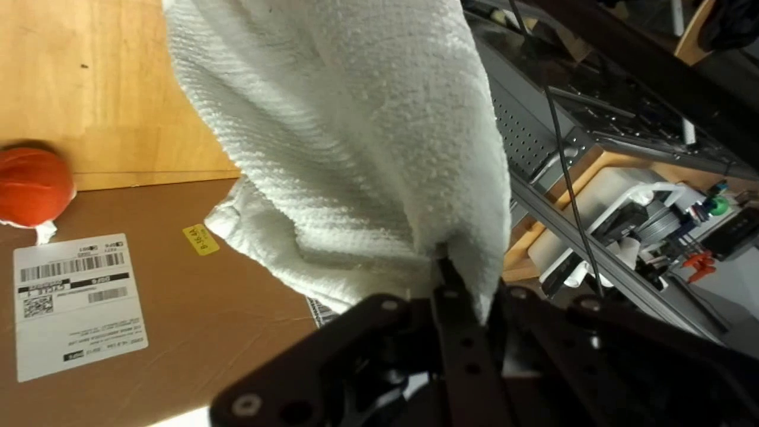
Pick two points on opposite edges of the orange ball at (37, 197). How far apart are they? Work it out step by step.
True span ≈ 7.8 cm
Opposite edges: (37, 149), (37, 225)
Apparent span = 225 - 149 = 76 px
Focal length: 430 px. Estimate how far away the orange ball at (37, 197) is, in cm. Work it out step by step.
Distance = focal length · true span / apparent span = 430 · 7.8 / 76 = 44.1 cm
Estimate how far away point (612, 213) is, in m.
1.086
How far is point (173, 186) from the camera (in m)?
0.583
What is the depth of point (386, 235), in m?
0.163
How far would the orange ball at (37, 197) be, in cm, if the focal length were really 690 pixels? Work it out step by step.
Distance = focal length · true span / apparent span = 690 · 7.8 / 76 = 70.8 cm
